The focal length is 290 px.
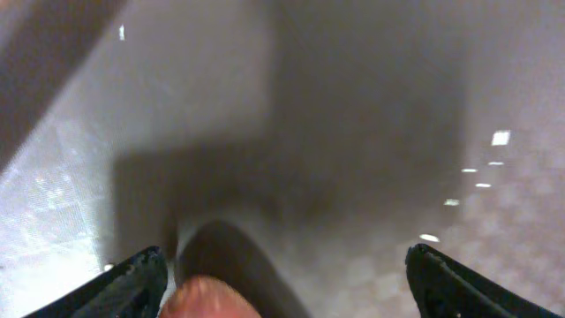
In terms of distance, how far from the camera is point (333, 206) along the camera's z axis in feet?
0.387

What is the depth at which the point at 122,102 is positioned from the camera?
9.1cm

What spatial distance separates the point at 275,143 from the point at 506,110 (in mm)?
116

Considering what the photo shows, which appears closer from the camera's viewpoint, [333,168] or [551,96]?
[333,168]

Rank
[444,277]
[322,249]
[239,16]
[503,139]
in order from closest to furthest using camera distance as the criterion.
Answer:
1. [444,277]
2. [239,16]
3. [322,249]
4. [503,139]

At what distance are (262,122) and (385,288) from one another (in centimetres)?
9.5

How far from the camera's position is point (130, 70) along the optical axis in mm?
90

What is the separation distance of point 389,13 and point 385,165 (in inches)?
2.41

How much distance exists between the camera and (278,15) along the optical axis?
10.1 cm

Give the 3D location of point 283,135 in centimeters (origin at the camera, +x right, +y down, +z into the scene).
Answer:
(-0.1, -0.9, 10.8)

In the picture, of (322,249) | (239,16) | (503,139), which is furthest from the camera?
(503,139)

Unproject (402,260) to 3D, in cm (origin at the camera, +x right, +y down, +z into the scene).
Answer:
(5.4, 4.7, 13.2)

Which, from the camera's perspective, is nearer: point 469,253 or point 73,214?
point 73,214

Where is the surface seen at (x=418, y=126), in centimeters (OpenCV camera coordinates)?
(5.8, -1.4, 12.4)

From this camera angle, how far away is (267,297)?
0.115 meters

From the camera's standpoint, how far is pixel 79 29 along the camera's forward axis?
0.084 meters

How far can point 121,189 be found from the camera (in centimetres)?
9.4

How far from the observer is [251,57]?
10.0 centimetres

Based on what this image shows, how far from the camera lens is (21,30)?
0.266 ft

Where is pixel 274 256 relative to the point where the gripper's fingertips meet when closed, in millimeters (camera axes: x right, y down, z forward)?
(-3, 5, 18)

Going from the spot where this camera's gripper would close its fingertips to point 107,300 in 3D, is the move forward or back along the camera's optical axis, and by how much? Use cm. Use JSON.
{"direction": "back", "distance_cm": 2.6}

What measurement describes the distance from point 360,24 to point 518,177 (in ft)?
0.381

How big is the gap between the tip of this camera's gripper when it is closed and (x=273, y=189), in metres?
0.027

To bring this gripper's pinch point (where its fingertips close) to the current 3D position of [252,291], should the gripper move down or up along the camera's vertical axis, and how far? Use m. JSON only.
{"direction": "down", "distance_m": 0.019}

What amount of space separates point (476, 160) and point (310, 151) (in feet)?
0.282

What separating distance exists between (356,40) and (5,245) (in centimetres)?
13.6

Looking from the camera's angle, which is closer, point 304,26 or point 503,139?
point 304,26
